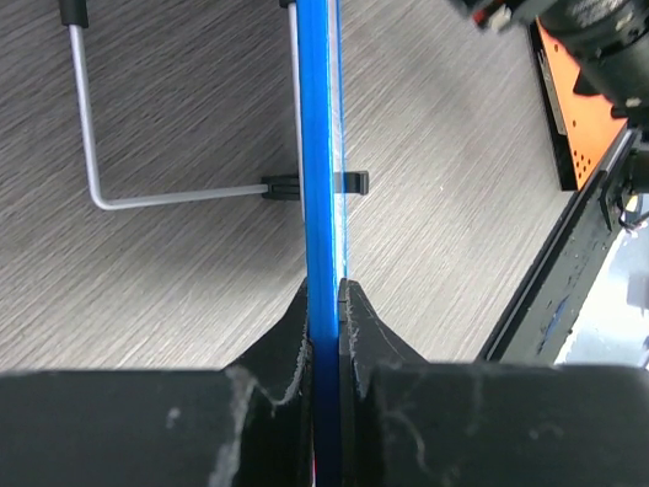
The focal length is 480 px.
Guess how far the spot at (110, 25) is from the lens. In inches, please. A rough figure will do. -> 9in
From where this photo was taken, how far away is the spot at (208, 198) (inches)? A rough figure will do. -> 11in
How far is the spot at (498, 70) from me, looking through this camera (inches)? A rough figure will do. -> 17in
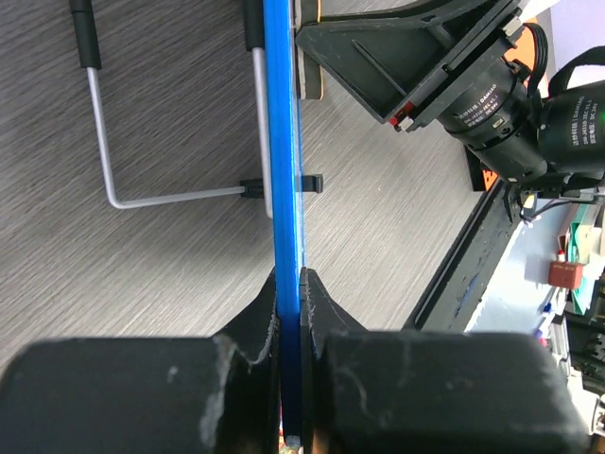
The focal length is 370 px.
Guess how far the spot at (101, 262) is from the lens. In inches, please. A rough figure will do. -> 9in
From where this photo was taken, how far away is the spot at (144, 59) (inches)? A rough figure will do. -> 9in
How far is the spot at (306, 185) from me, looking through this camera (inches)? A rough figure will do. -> 12in
